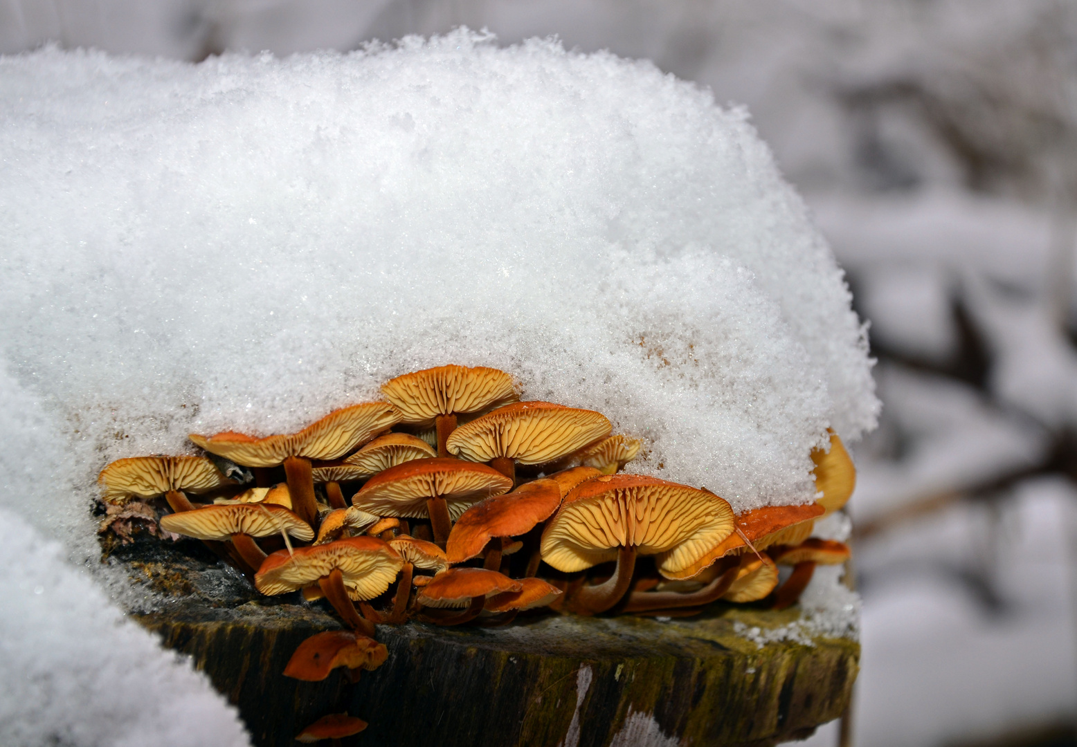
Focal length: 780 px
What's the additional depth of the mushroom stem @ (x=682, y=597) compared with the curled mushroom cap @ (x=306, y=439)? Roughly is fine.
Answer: It's 5 cm farther away.
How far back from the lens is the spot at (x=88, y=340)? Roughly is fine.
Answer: Maybe 16 cm.
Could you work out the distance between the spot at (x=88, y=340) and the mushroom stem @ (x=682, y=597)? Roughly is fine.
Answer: That's roughly 15 cm.
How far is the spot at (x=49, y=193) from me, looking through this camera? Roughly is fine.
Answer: The depth is 16 cm.
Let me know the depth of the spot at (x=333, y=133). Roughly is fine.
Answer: The depth is 17 cm.
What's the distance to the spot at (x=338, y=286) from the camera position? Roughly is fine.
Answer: 16 cm, roughly.
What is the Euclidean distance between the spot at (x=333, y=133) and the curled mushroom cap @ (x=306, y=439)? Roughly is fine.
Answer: Around 7 cm.
